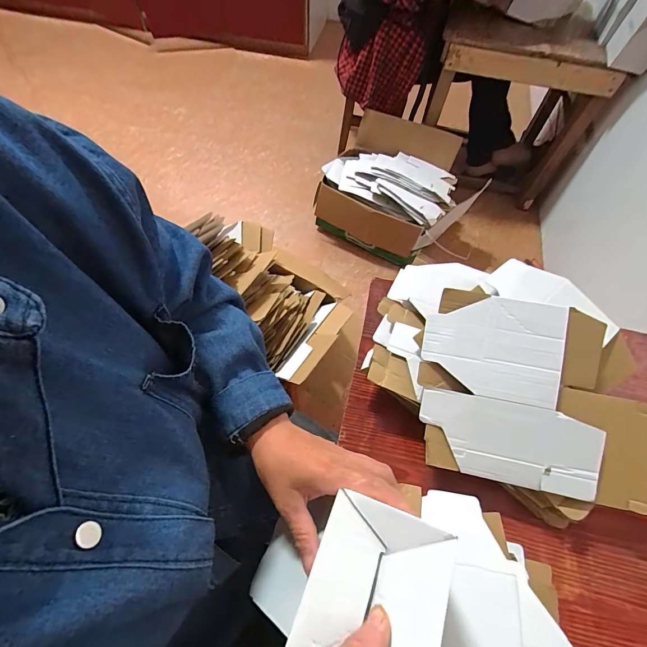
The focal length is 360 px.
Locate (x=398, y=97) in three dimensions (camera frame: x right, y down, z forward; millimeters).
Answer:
(267, -798, 1263)

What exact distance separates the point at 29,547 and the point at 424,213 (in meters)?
1.229

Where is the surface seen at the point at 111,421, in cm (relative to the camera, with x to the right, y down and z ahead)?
(-14.1, 6.5, 23.7)

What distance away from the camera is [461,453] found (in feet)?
1.289

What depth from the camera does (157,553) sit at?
0.228m

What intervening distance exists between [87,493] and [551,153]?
5.655ft

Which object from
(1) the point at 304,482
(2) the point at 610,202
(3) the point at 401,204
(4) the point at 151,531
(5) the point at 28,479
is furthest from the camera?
(2) the point at 610,202

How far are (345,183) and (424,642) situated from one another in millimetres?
1204

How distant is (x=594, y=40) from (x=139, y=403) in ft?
5.344

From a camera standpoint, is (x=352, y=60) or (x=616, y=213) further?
(x=616, y=213)

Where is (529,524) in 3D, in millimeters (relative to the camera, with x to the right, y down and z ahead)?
(235, 229, 407)

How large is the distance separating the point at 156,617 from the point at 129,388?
0.148 meters

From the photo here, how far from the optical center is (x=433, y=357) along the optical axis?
1.329 ft

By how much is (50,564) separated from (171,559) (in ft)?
0.223

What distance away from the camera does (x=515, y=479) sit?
15.06 inches

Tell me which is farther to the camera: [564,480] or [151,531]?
[564,480]

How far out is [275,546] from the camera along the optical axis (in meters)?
0.383

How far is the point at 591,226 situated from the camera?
1589 millimetres

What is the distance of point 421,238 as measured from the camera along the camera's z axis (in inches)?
47.37

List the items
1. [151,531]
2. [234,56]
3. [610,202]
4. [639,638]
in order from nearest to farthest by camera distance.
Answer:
[151,531], [639,638], [610,202], [234,56]

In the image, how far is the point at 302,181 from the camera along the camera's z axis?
1.500 m

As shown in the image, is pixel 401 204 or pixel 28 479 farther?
pixel 401 204

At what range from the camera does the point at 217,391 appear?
352mm
